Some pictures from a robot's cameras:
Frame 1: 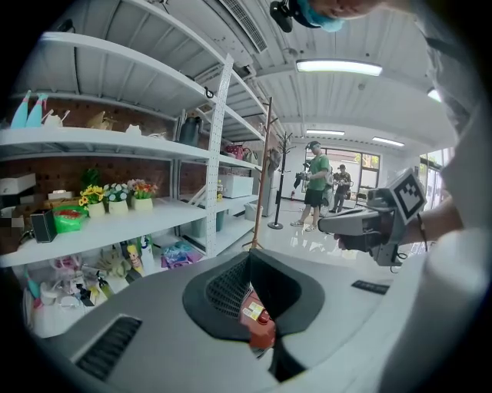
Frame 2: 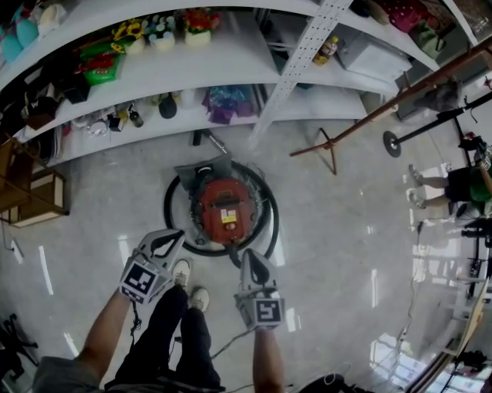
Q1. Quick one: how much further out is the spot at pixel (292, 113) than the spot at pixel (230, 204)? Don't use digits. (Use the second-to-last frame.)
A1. One hundred seventy-four centimetres

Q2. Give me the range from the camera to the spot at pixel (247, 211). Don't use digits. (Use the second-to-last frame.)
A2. One hundred ninety centimetres

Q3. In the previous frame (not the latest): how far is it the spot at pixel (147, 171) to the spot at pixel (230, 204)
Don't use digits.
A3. Eighty-nine centimetres

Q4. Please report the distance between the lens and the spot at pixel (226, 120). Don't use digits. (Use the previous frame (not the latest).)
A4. One hundred six centimetres

